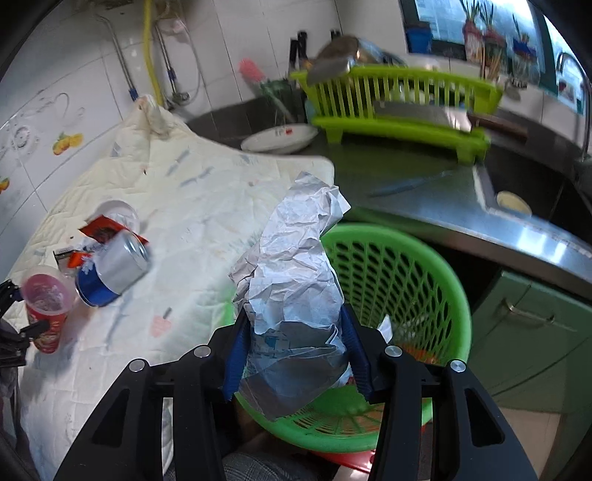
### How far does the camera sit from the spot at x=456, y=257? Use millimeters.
261mm.

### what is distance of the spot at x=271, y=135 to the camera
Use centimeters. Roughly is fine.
55cm.

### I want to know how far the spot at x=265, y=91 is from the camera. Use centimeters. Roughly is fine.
58cm.

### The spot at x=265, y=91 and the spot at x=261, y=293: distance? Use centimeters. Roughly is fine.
71cm.

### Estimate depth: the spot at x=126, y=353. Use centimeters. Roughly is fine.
18cm.

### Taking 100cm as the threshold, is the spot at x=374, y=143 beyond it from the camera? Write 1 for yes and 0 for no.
0

